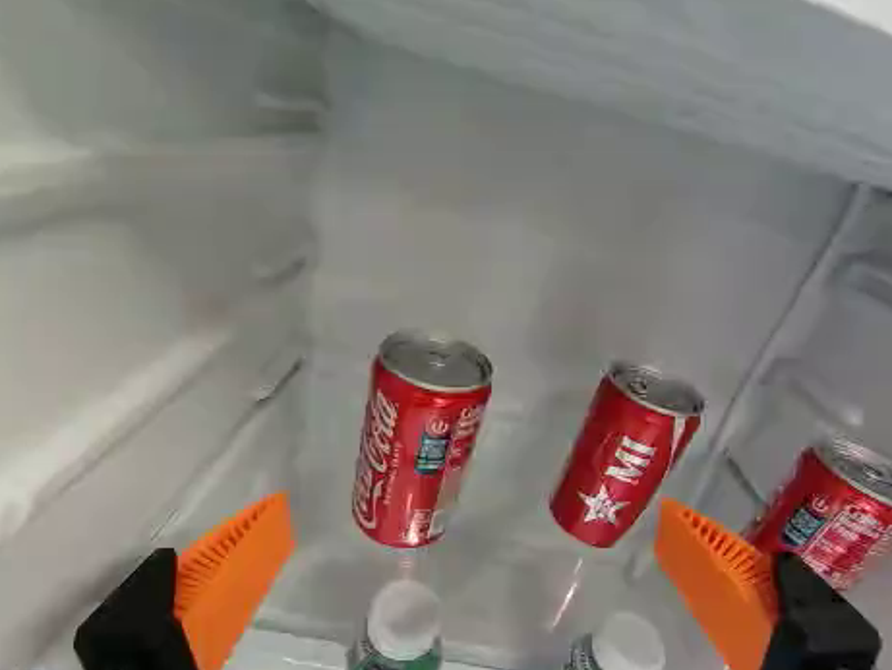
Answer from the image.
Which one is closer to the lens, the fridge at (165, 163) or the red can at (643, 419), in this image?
The fridge is closer to the camera.
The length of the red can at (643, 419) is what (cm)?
That's around 10.7 centimeters.
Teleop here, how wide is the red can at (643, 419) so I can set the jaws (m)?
I'd put it at 0.049 meters.
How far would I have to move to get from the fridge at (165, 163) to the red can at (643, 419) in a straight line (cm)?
They're about 23.1 centimeters apart.
